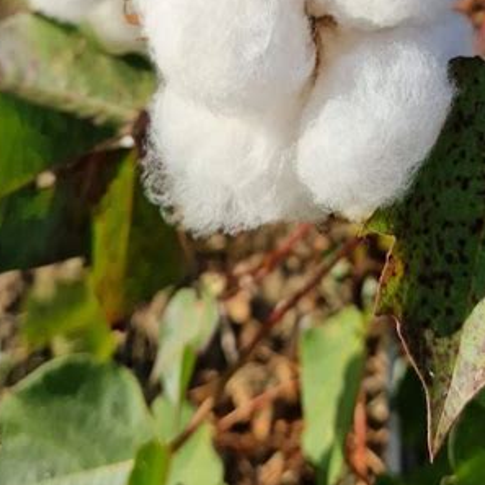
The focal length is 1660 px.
Question: Distance of the plant stem seen at x=260, y=337 relative to the green leaf seen at x=466, y=255 in cm? Use a full sentence.
Answer: The plant stem seen at x=260, y=337 lies at a distance from the green leaf seen at x=466, y=255 of about 11.2 centimetres.

Question: How far back from the lens is the plant stem seen at x=260, y=337 in cm? Use a full sentence.
Answer: The distance between the lens and the plant stem seen at x=260, y=337 is 38.4 centimetres.

